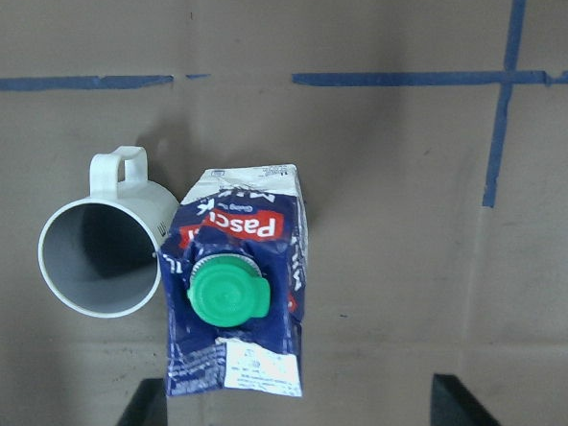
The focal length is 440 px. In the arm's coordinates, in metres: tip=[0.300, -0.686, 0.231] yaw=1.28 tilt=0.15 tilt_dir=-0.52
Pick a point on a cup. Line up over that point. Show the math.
Cup: pixel (98, 250)
Where the gripper would land: (293, 337)
Offset right in the image ≈ -0.150 m
Offset up in the image ≈ -0.004 m
Image right, in the arm's axes = (cos(yaw), sin(yaw)) = (cos(1.28), sin(1.28)) = (0.287, 0.958)
Image up, in the arm's axes = (-sin(yaw), cos(yaw)) = (-0.958, 0.287)
Move = offset right × image right + offset up × image up = -0.150 × (0.287, 0.958) + (-0.004) × (-0.958, 0.287) = (-0.039, -0.145) m
Target = tip + move = (0.300, -0.686) + (-0.039, -0.145) = (0.261, -0.831) m
Distance to move = √((-0.039)² + (-0.145)²) = 0.150 m
Lined up already (within 0.02 m)? 0.150 ≥ 0.02, so no
